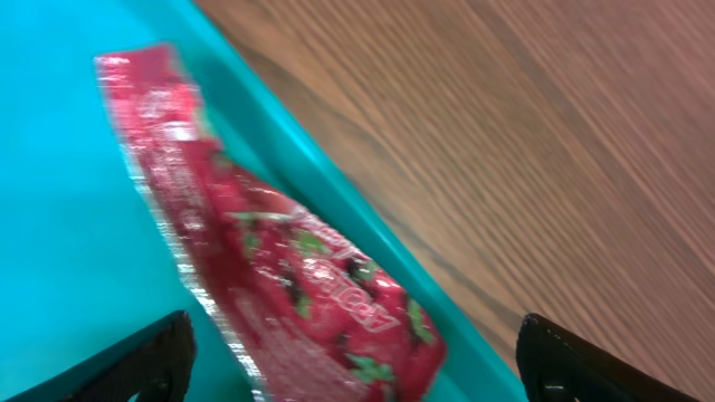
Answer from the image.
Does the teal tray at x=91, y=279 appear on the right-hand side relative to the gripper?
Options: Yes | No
No
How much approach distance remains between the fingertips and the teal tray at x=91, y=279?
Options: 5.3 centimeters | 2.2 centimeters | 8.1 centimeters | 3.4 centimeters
2.2 centimeters
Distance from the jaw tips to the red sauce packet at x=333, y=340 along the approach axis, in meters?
0.012 meters
